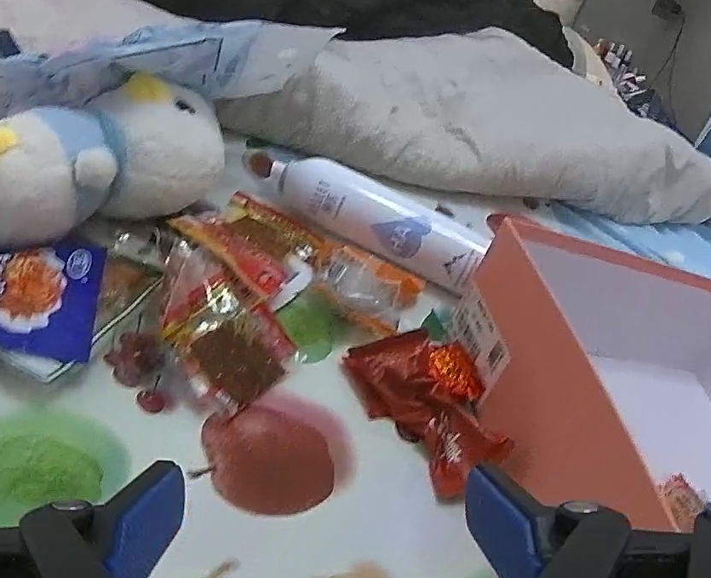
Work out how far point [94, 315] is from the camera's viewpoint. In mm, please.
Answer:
386
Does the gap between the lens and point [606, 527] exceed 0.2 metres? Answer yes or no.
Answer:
no
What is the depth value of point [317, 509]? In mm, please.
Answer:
359
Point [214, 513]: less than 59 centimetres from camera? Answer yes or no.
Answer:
yes
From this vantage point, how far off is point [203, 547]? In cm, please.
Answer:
31.2
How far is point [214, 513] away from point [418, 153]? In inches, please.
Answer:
18.8
